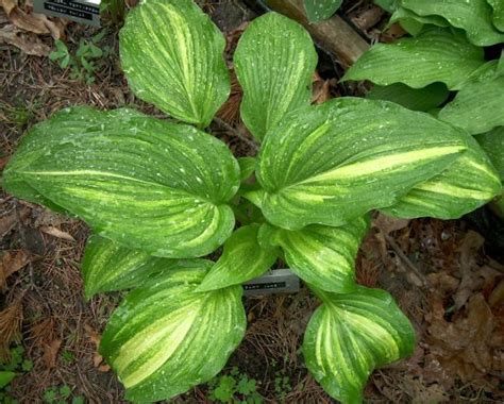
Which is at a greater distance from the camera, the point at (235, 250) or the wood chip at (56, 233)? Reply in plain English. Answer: Of the point at (235, 250) and the wood chip at (56, 233), the one farther from the camera is the wood chip at (56, 233).
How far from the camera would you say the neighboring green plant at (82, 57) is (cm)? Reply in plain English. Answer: The image puts the neighboring green plant at (82, 57) at a depth of 119.5cm.
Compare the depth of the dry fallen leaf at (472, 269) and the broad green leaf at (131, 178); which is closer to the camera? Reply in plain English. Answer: Weighing the dry fallen leaf at (472, 269) against the broad green leaf at (131, 178) for camera distance, the nearer is the broad green leaf.
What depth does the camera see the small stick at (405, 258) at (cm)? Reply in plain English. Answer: In this image, the depth of the small stick at (405, 258) is roughly 114.2cm.
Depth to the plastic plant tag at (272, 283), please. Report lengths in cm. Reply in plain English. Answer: The camera is separated from the plastic plant tag at (272, 283) by 105.4cm.
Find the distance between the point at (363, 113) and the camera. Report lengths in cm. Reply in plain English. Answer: The depth of the point at (363, 113) is 88.1cm.
